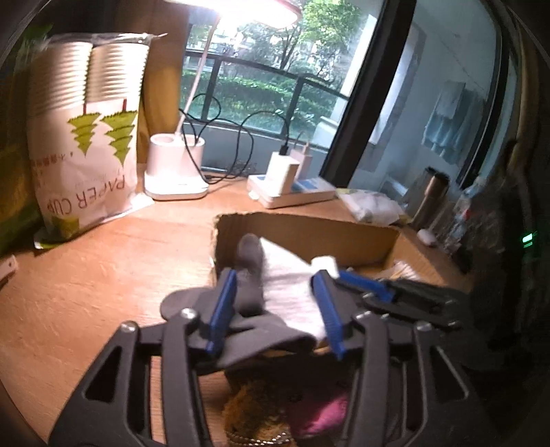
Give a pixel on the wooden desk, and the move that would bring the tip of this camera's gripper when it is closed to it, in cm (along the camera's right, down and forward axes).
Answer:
[102, 268], offset (-16.9, 1.2, 2.5)

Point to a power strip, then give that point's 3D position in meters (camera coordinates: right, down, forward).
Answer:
(295,189), at (0.040, -0.058, 0.375)

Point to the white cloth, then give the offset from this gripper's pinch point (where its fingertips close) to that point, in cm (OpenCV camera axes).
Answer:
(292, 292), offset (1.5, 1.9, 2.3)

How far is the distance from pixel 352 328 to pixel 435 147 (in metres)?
2.019

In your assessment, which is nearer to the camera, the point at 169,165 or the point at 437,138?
the point at 169,165

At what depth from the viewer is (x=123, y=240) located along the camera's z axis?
7.62 inches

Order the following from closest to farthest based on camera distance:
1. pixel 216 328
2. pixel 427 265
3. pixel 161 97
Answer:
pixel 216 328
pixel 427 265
pixel 161 97

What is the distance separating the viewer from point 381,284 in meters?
0.142

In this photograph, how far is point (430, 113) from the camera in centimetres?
136.6

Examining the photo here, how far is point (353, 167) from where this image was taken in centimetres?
54.4

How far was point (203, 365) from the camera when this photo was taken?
2.62 inches

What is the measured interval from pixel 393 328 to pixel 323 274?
0.164 ft

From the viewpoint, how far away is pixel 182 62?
24.0cm

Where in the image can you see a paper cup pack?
(89, 137)

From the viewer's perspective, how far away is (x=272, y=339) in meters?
0.088

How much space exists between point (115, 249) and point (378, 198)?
0.509 meters

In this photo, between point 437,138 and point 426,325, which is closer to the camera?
point 426,325

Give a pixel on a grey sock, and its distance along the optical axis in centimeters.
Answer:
(250, 275), 15.8 centimeters

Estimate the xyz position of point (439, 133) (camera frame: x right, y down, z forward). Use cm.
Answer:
(145.9, -77.1, 129.0)

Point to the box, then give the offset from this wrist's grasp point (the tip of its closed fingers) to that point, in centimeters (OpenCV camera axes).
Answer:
[309,234], offset (4.0, -2.1, 9.5)

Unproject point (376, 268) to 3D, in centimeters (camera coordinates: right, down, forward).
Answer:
(15.8, 7.1, 28.8)

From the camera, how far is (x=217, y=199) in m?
0.321

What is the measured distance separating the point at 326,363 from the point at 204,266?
157 mm
